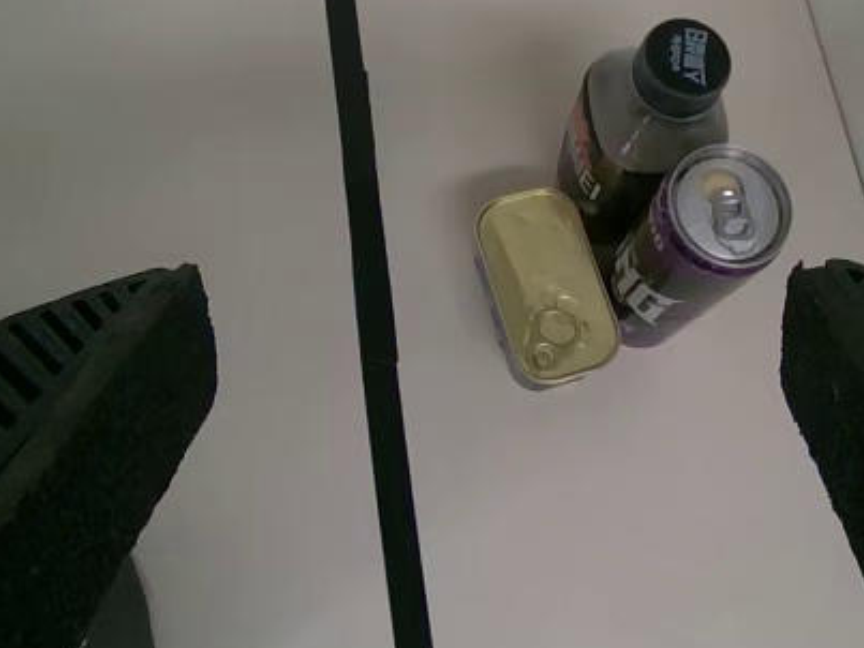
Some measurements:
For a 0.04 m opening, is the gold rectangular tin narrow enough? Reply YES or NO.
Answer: NO
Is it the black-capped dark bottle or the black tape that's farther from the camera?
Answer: The black tape sits farther back.
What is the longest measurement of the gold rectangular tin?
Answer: Roughly 0.102 m.
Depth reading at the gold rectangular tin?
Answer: Maybe 0.435 m.
